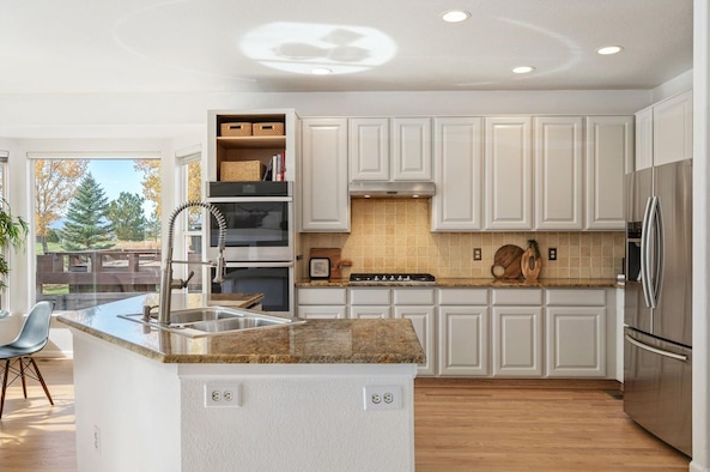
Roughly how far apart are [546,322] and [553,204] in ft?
3.38

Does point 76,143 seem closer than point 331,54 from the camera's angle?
No

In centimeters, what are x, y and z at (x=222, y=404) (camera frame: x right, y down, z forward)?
(-46, 58, 178)

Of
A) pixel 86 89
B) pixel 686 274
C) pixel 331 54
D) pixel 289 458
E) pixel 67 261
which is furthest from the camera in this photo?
pixel 67 261

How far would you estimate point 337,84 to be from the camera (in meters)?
4.55

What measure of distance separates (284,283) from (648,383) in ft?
8.72

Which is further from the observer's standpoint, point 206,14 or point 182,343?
point 206,14

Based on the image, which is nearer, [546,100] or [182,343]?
[182,343]

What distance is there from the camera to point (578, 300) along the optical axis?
14.1 feet

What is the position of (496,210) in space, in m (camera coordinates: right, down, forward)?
(1.23, -0.22, 4.55)

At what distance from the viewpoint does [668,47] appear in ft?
12.2

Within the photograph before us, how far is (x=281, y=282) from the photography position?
424 centimetres

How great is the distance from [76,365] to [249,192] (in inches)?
82.4

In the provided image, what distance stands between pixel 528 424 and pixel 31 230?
17.0 feet

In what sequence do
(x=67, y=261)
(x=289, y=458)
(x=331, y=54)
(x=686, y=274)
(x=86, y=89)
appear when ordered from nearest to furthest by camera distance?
(x=289, y=458) → (x=686, y=274) → (x=331, y=54) → (x=86, y=89) → (x=67, y=261)

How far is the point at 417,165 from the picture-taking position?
454 centimetres

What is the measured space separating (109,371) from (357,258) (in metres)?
2.93

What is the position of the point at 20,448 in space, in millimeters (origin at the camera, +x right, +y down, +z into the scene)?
(-2007, 1277, 3070)

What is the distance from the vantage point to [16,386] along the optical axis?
4.29 meters

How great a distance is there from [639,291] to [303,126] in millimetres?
2889

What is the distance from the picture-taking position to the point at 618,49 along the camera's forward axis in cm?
376

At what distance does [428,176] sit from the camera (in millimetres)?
4542

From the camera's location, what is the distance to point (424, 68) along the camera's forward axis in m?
4.13
